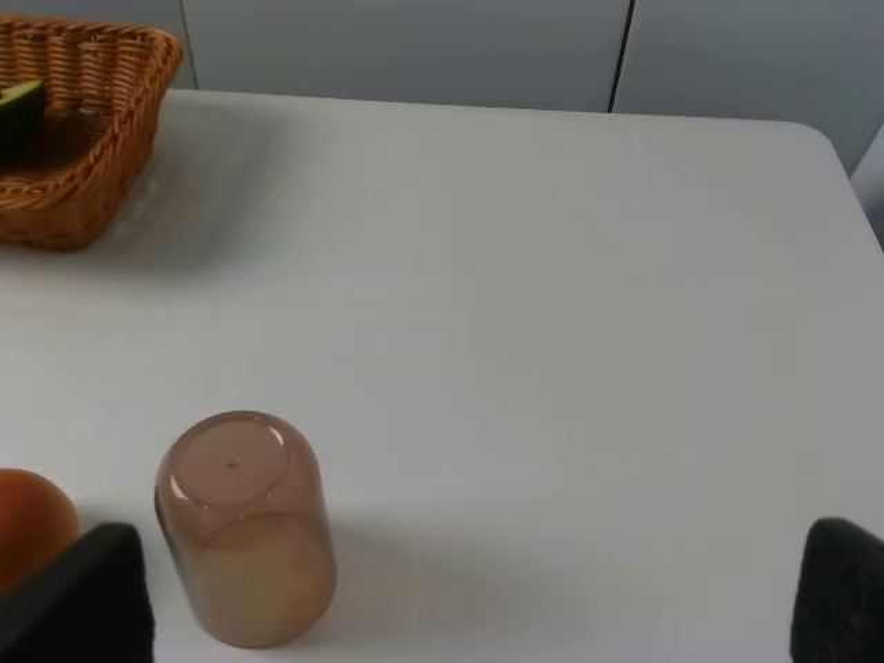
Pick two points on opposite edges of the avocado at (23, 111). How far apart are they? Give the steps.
True size ≈ 4.4 cm
Edges: (23, 83), (23, 144)
Apparent size = 144 - 83 = 61 px
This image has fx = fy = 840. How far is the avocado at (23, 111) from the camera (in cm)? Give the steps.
Distance from the camera = focal length · true size / apparent size = 840 · 4.4 / 61 = 60.6 cm
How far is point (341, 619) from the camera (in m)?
0.380
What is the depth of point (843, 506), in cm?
43.4
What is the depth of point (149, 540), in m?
0.405
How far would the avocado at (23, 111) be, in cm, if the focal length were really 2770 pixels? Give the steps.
Distance from the camera = focal length · true size / apparent size = 2770 · 4.4 / 61 = 199.8 cm
